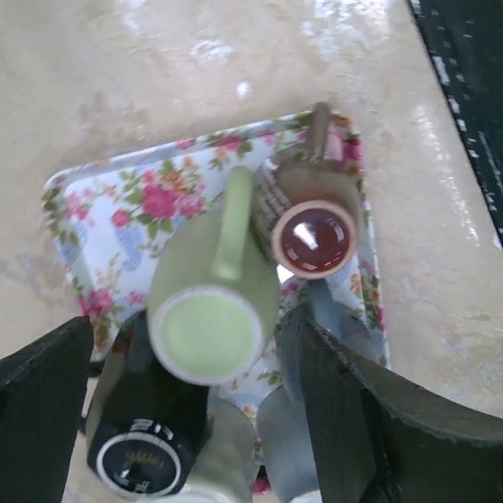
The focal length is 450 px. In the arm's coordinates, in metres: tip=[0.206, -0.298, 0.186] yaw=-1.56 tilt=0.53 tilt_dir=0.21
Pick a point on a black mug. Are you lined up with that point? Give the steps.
Black mug: at (148, 409)
Where the gripper would land: (221, 250)
Gap right in the image ≈ -0.038 m
Gap up in the image ≈ -0.087 m
Image right, in the arm's axes = (cos(yaw), sin(yaw)) = (cos(-1.56), sin(-1.56)) = (0.011, -1.000)
Image up, in the arm's axes = (-sin(yaw), cos(yaw)) = (1.000, 0.011)
Move = gap right × image right + gap up × image up = -0.038 × (0.011, -1.000) + (-0.087) × (1.000, 0.011) = (-0.087, 0.037) m
Target = tip + move = (0.206, -0.298) + (-0.087, 0.037) = (0.119, -0.261) m
Distance to move = √((-0.087)² + 0.037²) = 0.095 m
Lined up (within 0.02 m)? 0.095 ≥ 0.02, so no
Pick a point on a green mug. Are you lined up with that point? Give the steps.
Green mug: at (213, 299)
Where the gripper would land: (221, 250)
Gap right in the image ≈ -0.002 m
Gap up in the image ≈ -0.020 m
Image right, in the arm's axes = (cos(yaw), sin(yaw)) = (cos(-1.56), sin(-1.56)) = (0.011, -1.000)
Image up, in the arm's axes = (-sin(yaw), cos(yaw)) = (1.000, 0.011)
Move = gap right × image right + gap up × image up = -0.002 × (0.011, -1.000) + (-0.020) × (1.000, 0.011) = (-0.020, 0.002) m
Target = tip + move = (0.206, -0.298) + (-0.020, 0.002) = (0.186, -0.296) m
Distance to move = √((-0.020)² + 0.002²) = 0.02010 m
Lined up (within 0.02 m)? 0.02010 ≥ 0.02, so no
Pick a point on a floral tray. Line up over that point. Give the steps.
Floral tray: at (121, 199)
Where the gripper would land: (221, 250)
Gap right in the image ≈ -0.079 m
Gap up in the image ≈ 0.007 m
Image right, in the arm's axes = (cos(yaw), sin(yaw)) = (cos(-1.56), sin(-1.56)) = (0.011, -1.000)
Image up, in the arm's axes = (-sin(yaw), cos(yaw)) = (1.000, 0.011)
Move = gap right × image right + gap up × image up = -0.079 × (0.011, -1.000) + 0.007 × (1.000, 0.011) = (0.006, 0.079) m
Target = tip + move = (0.206, -0.298) + (0.006, 0.079) = (0.212, -0.219) m
Distance to move = √(0.006² + 0.079²) = 0.079 m
Lined up to begin with (within 0.02 m)? 0.079 ≥ 0.02, so no
